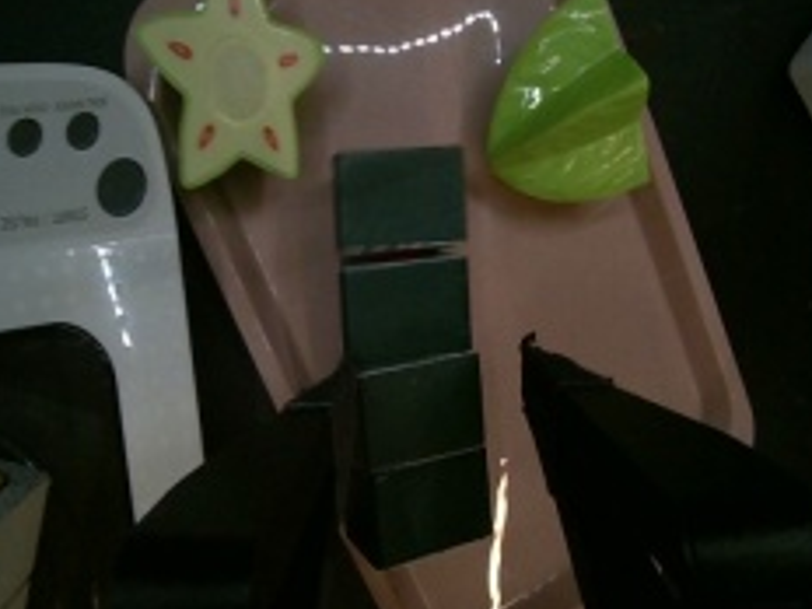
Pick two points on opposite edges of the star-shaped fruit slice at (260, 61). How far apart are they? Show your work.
Physical size: about 4.0 cm
Edge pixels: (176, 89), (319, 43)
Size in pixels = sqrt((319 - 176)^2 + (89 - 43)^2) = 150 px
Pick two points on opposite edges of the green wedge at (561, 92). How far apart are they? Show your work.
Physical size: about 4.3 cm
Edge pixels: (498, 92), (649, 92)
Size in pixels = 649 - 498 = 151 px
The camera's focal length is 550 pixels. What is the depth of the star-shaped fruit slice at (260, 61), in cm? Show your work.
Depth = focal length * physical size / size in pixels = 550 * 4.0 / 150 = 14.7 cm
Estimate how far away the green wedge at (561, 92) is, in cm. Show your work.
Depth = focal length * physical size / size in pixels = 550 * 4.3 / 151 = 15.7 cm
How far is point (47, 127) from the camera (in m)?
0.147
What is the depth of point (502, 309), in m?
0.195
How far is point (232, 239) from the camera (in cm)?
17.2
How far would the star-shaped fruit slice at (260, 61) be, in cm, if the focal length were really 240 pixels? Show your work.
Depth = focal length * physical size / size in pixels = 240 * 4.0 / 150 = 6.4 cm
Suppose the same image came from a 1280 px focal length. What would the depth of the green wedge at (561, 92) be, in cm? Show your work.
Depth = focal length * physical size / size in pixels = 1280 * 4.3 / 151 = 36.5 cm
